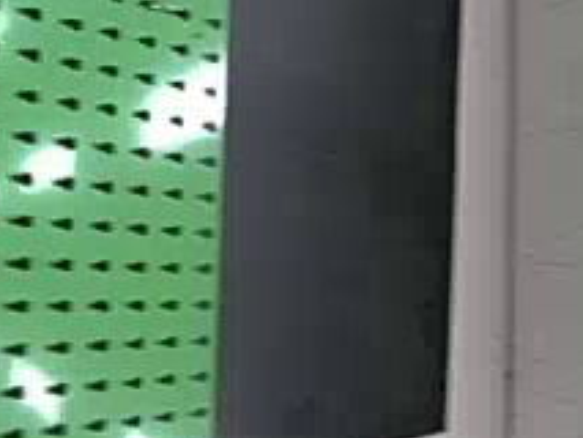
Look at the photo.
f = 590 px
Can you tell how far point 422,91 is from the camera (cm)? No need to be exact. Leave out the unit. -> 120
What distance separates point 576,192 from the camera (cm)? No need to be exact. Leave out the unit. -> 133
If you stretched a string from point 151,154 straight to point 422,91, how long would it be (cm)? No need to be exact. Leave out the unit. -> 64
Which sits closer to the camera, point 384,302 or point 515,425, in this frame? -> point 384,302
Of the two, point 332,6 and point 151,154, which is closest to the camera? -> point 151,154
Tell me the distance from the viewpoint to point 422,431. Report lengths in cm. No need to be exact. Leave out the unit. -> 119
